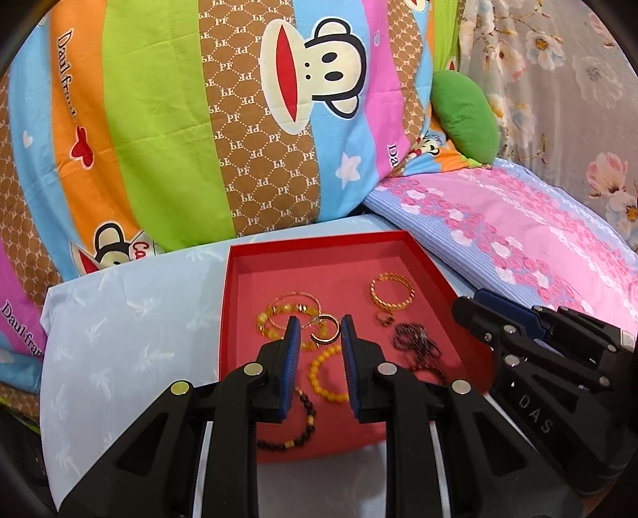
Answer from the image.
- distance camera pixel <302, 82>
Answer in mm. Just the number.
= 290
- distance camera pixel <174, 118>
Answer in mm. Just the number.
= 240
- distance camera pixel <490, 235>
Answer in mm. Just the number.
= 348
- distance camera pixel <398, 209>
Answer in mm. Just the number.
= 396
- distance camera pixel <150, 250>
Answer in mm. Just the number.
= 323
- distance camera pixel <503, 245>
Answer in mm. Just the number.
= 328
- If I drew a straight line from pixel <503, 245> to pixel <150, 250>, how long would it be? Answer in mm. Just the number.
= 575
